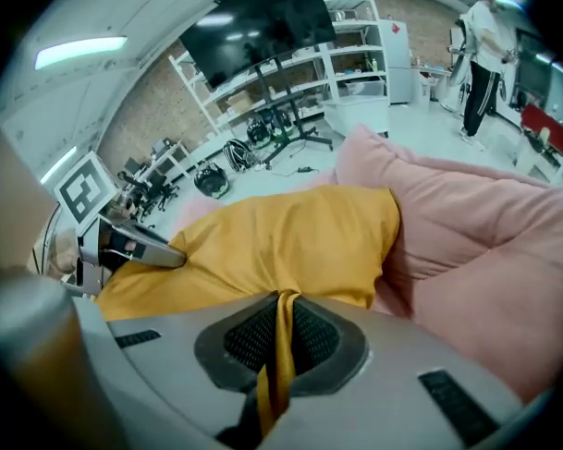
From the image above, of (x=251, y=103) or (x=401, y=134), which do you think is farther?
(x=251, y=103)

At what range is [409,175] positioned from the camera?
6.27 inches

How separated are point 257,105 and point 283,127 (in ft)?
2.75

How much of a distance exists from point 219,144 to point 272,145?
1.58 meters

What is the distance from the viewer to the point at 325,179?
41.0 cm

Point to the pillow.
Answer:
(274,237)

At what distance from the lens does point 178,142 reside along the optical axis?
232.7cm

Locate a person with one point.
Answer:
[482, 52]

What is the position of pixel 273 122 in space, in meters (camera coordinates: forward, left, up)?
(1.765, 0.130, 1.499)

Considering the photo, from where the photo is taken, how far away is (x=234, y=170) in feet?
5.98

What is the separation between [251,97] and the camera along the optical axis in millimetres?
1859

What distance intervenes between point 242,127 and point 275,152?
5.133ft

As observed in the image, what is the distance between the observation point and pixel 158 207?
242.8 centimetres

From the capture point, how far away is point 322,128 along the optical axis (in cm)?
164.2

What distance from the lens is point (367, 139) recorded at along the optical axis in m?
0.24

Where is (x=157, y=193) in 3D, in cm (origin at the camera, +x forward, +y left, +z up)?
(224.5, 248.8, 62.2)

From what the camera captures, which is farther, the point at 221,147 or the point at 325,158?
the point at 221,147

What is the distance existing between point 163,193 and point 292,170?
2780 mm

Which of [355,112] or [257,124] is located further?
[257,124]

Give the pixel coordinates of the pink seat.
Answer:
[478,237]
